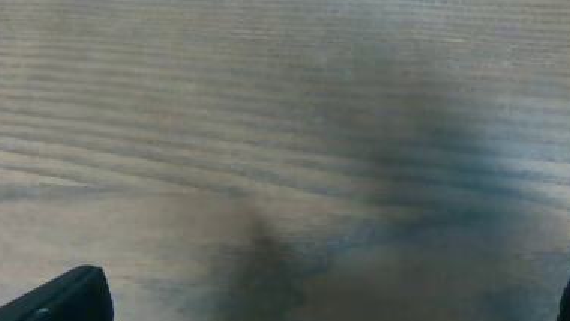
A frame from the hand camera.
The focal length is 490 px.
What's the as-the-crow-flies distance from the surface at column 132, row 53 to the surface at column 54, row 12?
(A) 7 millimetres
(B) 56 millimetres
(C) 28 millimetres
(D) 14 millimetres
Answer: B
What's the as-the-crow-flies distance from the surface at column 299, row 164 to the surface at column 411, row 77?
(A) 30 millimetres
(B) 61 millimetres
Answer: B
What's the as-the-crow-flies distance from the surface at column 500, row 284 to the surface at column 21, row 242?
(A) 88 millimetres
(B) 184 millimetres
Answer: B
Pick the nearer of the surface at column 299, row 164 and the surface at column 54, row 12.
(A) the surface at column 299, row 164
(B) the surface at column 54, row 12
Answer: A
From where this photo was taken, how far away is the surface at column 186, row 201?
(A) 565 millimetres
(B) 948 millimetres
(C) 336 millimetres
(D) 200 millimetres
Answer: D
